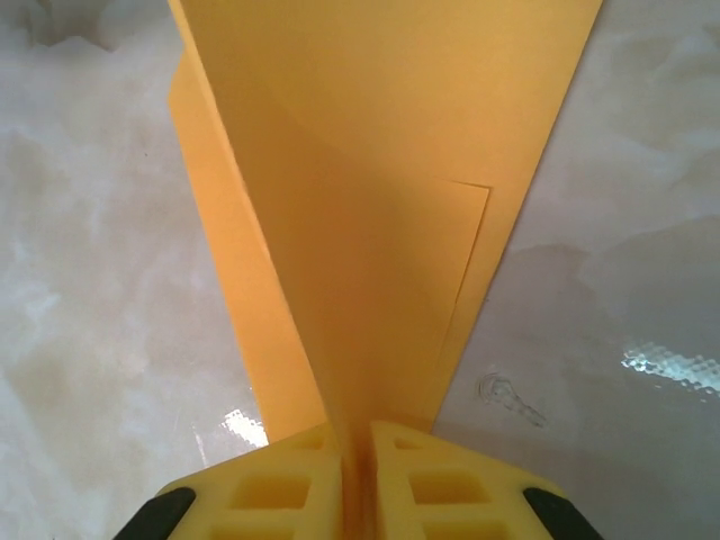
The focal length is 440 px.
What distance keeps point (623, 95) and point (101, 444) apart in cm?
14.9

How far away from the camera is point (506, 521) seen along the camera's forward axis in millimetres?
56

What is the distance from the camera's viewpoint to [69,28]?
130 millimetres

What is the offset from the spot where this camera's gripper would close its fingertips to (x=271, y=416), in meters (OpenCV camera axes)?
(-0.021, -0.003, 0.008)

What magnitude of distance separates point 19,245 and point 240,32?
9.4 cm

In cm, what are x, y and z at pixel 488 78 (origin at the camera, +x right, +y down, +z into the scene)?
(2.6, -3.9, 8.8)

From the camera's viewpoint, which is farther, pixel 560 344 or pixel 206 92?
pixel 206 92

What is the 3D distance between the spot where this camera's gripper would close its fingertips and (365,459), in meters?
0.01

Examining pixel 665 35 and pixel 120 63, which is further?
pixel 120 63

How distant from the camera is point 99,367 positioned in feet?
0.40

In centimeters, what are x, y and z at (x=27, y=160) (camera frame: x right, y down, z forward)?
(-10.2, -3.5, 13.4)

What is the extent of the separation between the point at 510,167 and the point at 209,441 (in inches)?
3.68

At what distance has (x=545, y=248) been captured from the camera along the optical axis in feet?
0.28

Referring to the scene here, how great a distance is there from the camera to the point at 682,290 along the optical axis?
7.7cm

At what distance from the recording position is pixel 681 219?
7.7 centimetres

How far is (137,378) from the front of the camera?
11.7 cm

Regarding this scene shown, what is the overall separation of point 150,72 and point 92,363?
8.2cm

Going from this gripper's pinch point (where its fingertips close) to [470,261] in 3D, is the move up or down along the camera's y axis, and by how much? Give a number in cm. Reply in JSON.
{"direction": "up", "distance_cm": 3.8}

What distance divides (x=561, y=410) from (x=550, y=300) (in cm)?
2.0

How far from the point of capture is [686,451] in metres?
0.07

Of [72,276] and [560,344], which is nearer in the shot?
[560,344]

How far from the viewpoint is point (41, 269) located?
0.429ft

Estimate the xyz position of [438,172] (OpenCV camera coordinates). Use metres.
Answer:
(0.016, -0.021, 0.090)

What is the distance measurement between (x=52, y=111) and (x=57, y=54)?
0.057 feet

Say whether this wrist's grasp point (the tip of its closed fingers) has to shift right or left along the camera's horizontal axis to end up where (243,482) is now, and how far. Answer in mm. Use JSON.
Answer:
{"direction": "left", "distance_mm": 19}
